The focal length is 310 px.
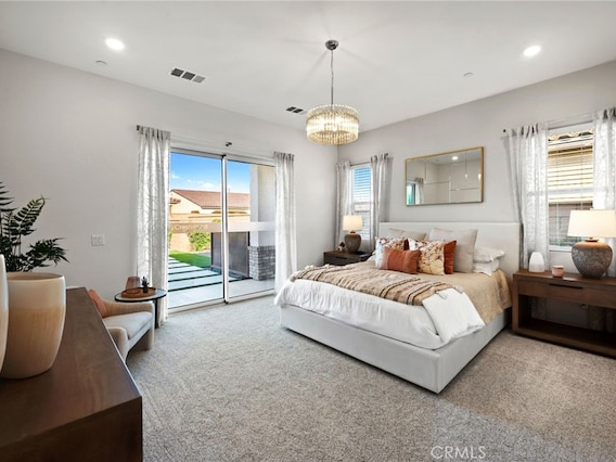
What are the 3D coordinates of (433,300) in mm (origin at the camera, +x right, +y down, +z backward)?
(990, 552, -2422)

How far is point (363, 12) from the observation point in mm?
2424

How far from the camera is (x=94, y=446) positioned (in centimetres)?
59

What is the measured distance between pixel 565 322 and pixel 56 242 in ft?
18.2

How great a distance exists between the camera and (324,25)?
8.50 feet

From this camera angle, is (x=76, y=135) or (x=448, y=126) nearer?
(x=76, y=135)

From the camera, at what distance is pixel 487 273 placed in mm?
3457

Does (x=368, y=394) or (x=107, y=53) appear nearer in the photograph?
(x=368, y=394)

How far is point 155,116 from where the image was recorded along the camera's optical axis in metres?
3.96

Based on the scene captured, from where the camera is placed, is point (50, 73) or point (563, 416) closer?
point (563, 416)

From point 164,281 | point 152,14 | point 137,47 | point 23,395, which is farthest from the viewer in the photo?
point 164,281

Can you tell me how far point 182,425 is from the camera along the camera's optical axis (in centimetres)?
197

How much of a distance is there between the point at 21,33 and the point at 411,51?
11.4 feet

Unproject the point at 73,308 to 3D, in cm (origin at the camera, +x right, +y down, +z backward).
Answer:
(-105, 35, -144)

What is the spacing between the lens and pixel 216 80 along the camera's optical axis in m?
3.65

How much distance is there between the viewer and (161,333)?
351 cm

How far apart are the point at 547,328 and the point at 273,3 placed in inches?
160

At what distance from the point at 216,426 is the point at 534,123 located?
14.5 feet

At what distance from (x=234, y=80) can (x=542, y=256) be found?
4077mm

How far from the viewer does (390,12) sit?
2422mm

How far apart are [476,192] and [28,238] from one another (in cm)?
517

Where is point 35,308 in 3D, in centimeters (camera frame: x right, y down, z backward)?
(-65, 18, -76)

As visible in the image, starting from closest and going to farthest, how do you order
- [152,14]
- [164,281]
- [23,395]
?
[23,395] < [152,14] < [164,281]
